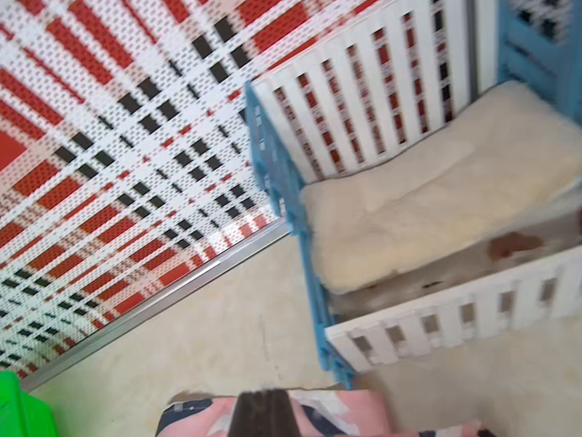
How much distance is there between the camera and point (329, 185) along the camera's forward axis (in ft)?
1.560

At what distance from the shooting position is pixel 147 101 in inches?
15.74

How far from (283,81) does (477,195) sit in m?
0.245

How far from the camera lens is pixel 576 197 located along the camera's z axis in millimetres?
363

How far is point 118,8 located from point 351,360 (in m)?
0.420

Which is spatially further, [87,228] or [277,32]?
[87,228]

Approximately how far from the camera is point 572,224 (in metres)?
0.361

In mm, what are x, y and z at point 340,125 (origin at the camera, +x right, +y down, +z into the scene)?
(63, -116, 462)

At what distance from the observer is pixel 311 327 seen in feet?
1.456

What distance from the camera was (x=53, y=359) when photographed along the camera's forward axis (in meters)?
0.632

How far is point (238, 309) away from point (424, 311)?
292mm

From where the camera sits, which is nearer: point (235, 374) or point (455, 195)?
point (455, 195)

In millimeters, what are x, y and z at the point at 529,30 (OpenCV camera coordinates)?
(240, -178, 372)

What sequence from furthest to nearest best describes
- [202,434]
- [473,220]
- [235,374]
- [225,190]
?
[225,190], [235,374], [202,434], [473,220]

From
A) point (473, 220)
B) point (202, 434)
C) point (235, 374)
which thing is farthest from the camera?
point (235, 374)

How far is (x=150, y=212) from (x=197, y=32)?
0.843 feet

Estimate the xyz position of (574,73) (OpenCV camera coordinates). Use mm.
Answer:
(250, -120, 329)

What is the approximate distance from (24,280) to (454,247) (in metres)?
0.625

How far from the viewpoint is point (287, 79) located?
412mm

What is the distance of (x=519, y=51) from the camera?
40.9cm

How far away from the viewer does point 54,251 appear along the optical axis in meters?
0.489

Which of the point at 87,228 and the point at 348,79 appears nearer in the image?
the point at 348,79

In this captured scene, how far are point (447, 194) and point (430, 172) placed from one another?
0.166 feet
